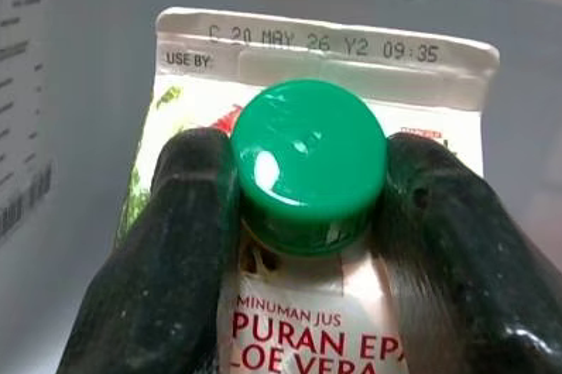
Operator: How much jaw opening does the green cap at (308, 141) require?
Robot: Approximately 24mm.
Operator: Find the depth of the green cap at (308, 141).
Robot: Approximately 94mm.
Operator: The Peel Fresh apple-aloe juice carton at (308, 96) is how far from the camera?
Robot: Approximately 101mm.
